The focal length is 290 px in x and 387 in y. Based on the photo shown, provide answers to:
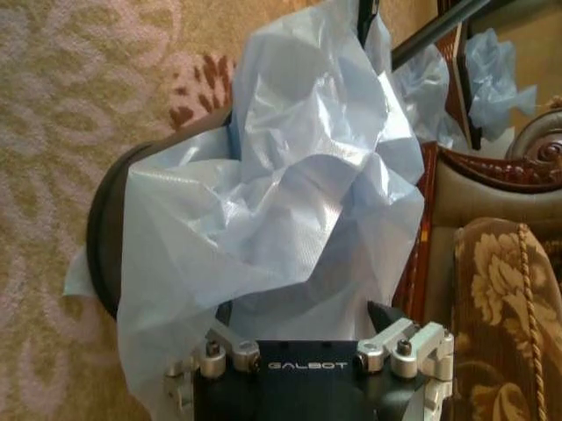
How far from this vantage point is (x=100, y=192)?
1.199 ft

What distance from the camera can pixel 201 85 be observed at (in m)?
0.499

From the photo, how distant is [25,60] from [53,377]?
0.279 metres

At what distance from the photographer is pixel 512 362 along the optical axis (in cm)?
60.8

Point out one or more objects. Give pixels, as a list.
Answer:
- garbage bag (290, 202)

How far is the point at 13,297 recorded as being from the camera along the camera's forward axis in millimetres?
317

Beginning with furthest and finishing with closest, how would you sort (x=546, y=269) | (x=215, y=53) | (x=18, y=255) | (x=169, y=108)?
(x=546, y=269), (x=215, y=53), (x=169, y=108), (x=18, y=255)

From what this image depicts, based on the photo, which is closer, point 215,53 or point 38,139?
point 38,139

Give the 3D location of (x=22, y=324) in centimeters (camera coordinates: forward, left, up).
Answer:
(32.2, 29.6, -9.1)

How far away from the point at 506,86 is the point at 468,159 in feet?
2.101

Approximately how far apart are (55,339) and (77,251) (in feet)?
0.268

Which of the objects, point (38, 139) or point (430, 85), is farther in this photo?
point (430, 85)

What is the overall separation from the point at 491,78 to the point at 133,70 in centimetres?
151.2

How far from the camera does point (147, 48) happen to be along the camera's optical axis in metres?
0.430

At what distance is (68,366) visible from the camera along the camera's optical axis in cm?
35.1

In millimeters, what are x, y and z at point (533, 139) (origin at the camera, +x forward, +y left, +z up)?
(842, -738, 173)

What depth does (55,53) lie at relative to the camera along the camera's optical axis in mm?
346

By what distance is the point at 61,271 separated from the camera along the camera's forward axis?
34.9 cm
